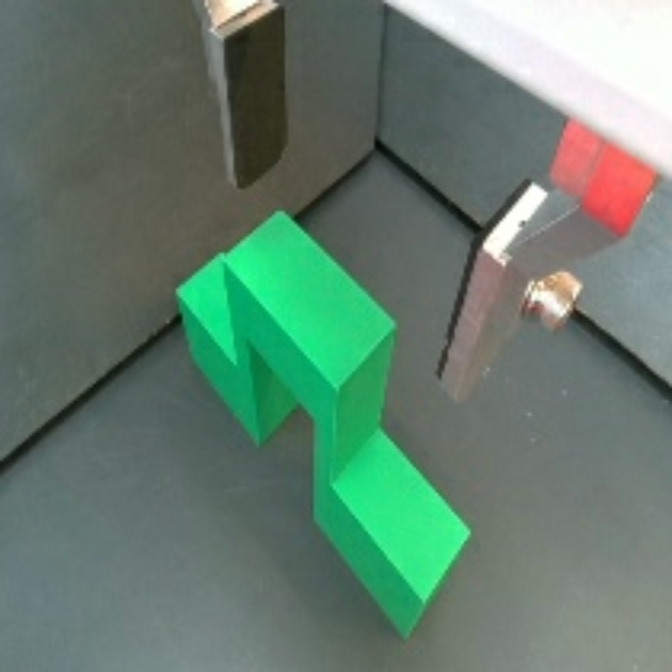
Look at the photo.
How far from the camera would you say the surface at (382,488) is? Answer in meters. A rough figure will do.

It's roughly 0.21 m from the lens.

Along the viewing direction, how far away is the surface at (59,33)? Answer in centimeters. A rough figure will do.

Around 25 cm.

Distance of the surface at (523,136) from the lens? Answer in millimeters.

Maybe 320 mm.

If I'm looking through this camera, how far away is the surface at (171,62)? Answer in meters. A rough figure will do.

Close to 0.28 m.

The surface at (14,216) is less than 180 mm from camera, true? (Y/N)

N.

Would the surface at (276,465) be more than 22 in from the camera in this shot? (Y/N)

N.

